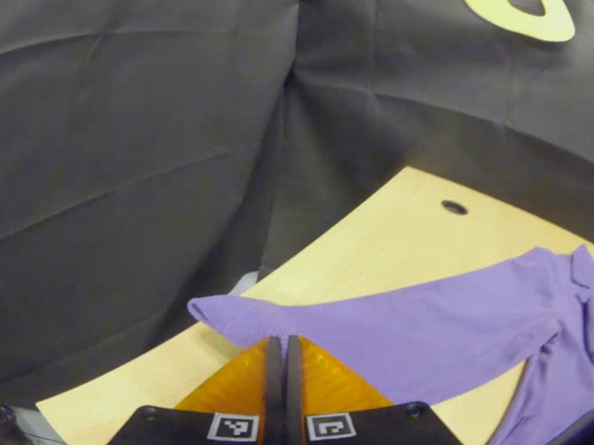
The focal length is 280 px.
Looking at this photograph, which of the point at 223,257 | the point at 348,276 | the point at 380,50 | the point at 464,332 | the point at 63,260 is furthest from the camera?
the point at 223,257

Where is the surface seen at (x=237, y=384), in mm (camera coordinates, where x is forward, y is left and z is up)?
(99, 25, -80)

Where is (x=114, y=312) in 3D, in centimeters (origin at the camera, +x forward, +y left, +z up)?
(60.6, 49.9, -28.9)

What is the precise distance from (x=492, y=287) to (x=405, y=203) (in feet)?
0.867

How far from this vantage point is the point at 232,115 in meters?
0.700

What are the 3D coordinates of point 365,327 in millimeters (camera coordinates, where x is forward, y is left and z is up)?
(252, -69, -118)

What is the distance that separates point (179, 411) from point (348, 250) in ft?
1.085

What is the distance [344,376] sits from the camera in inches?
4.21

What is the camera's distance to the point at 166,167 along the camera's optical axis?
0.604 m

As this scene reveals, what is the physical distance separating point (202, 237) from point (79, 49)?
67.1cm

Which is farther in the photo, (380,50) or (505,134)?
(380,50)

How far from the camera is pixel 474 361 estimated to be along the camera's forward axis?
20.9cm

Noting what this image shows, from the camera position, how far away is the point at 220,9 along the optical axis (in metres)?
0.484

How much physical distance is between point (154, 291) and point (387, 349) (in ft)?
2.309

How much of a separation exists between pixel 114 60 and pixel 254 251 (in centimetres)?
86.8

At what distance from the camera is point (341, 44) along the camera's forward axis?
649mm

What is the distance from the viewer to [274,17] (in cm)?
62.9

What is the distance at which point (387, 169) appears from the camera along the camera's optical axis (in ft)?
2.461

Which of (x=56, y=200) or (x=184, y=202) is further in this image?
(x=184, y=202)

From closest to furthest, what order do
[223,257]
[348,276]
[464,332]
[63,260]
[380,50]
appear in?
1. [464,332]
2. [348,276]
3. [63,260]
4. [380,50]
5. [223,257]

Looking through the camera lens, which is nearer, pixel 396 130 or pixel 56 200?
pixel 56 200

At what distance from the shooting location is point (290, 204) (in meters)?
1.050

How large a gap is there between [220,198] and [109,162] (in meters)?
0.368
